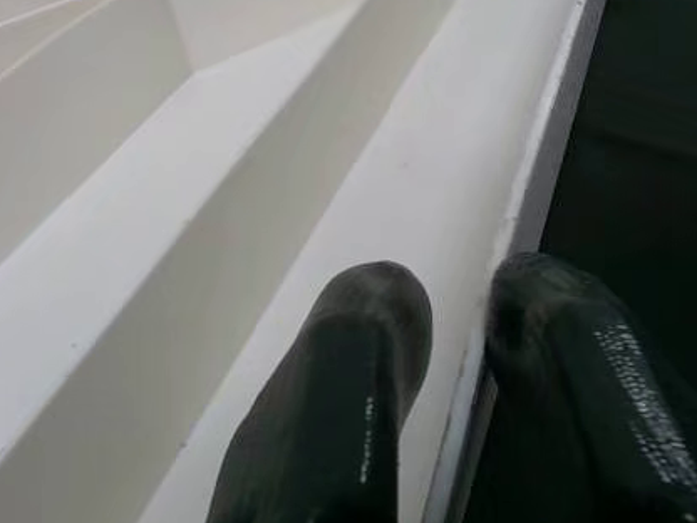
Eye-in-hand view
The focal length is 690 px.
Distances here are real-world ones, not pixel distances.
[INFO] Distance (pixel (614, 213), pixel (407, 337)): 0.105m
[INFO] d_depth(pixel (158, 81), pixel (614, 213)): 0.045m
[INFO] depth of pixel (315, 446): 0.062m
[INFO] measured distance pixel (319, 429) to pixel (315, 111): 0.112m
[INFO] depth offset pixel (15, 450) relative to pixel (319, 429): 0.036m
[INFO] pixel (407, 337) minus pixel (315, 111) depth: -0.080m
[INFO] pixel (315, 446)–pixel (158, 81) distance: 0.174m
